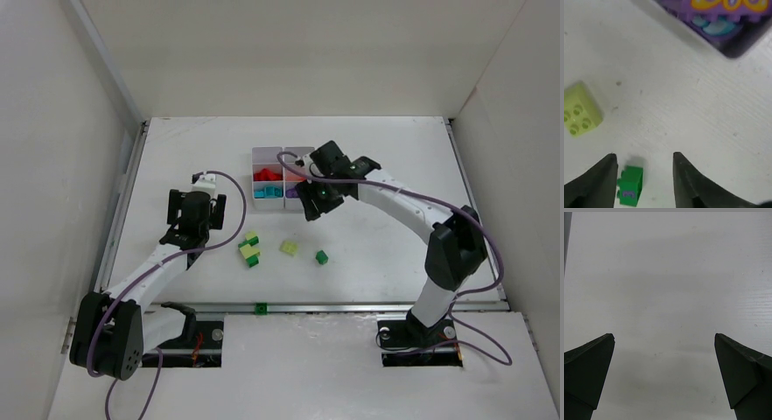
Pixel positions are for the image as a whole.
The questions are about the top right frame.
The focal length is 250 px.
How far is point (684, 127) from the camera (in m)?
0.258
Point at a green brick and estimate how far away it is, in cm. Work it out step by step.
Pixel: (630, 186)
Edge pixels: (627, 205), (631, 166)
Span in pixels = sqrt((631 - 627)^2 + (205 - 166)^2) = 39 px
Physical span: about 4.3 cm
Distance from the camera = focal length * physical span / span in pixels = 250 * 4.3 / 39 = 27.6 cm
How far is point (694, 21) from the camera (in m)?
0.161
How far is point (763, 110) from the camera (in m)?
0.237
